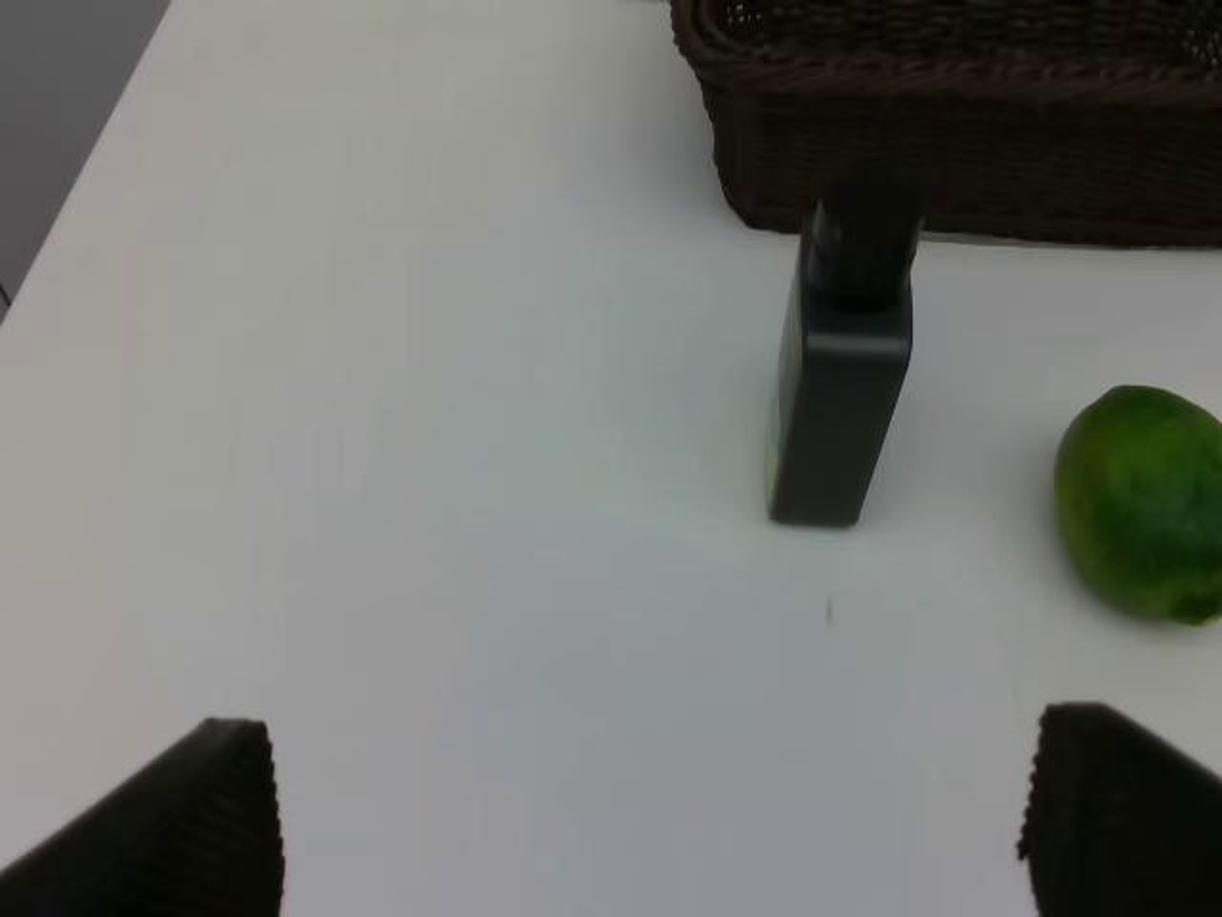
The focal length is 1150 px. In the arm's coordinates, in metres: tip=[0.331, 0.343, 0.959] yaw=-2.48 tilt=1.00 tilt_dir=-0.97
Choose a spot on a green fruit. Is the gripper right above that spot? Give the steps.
Green fruit: pixel (1144, 501)
Going straight down, the gripper lands: below the picture
Error right in the picture ~ 0.187 m
Error up in the picture ~ 0.159 m
Picture right, in the arm's axes = (cos(yaw), sin(yaw)) = (cos(-2.48), sin(-2.48)) = (-0.789, -0.614)
Picture up, in the arm's axes = (-sin(yaw), cos(yaw)) = (0.614, -0.789)
Move = error right * picture right + error up * picture up = 0.187 * (-0.789, -0.614) + 0.159 * (0.614, -0.789) = (-0.050, -0.240) m
New position = tip + move = (0.331, 0.343) + (-0.050, -0.240) = (0.281, 0.103) m
Distance to move = sqrt((-0.050)**2 + (-0.240)**2) = 0.245 m
Lined up (within 0.02 m)? 0.245 >= 0.02, so no
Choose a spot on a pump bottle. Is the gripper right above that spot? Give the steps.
Pump bottle: pixel (841, 381)
Going straight down, the gripper lands: below the picture
Error right in the picture ~ 0.081 m
Error up in the picture ~ 0.177 m
Picture right, in the arm's axes = (cos(yaw), sin(yaw)) = (cos(-2.48), sin(-2.48)) = (-0.789, -0.614)
Picture up, in the arm's axes = (-sin(yaw), cos(yaw)) = (0.614, -0.789)
Move = error right * picture right + error up * picture up = 0.081 * (-0.789, -0.614) + 0.177 * (0.614, -0.789) = (0.045, -0.189) m
New position = tip + move = (0.331, 0.343) + (0.045, -0.189) = (0.376, 0.154) m
Distance to move = sqrt(0.045**2 + (-0.189)**2) = 0.194 m
Lined up (within 0.02 m)? 0.194 >= 0.02, so no
